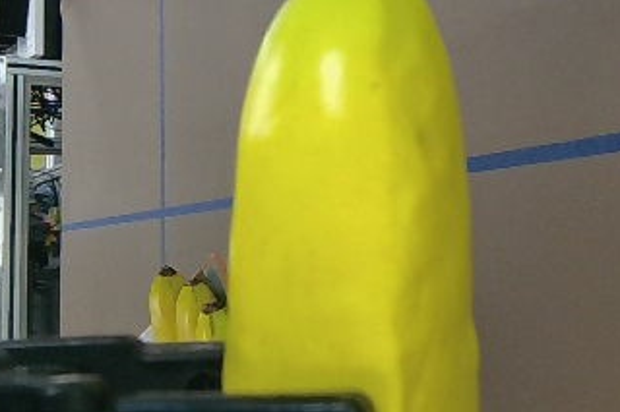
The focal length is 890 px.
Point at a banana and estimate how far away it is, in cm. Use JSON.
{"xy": [351, 200], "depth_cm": 12.8}
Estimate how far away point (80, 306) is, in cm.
123.9
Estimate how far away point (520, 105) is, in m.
0.53
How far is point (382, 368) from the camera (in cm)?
12.2
